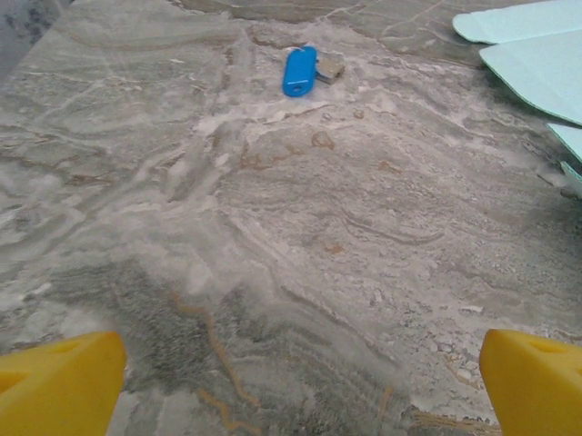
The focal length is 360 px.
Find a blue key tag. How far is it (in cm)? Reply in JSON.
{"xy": [302, 59], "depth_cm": 25.0}
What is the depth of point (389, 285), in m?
0.16
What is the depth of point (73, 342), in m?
0.08
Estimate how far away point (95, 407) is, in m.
0.08
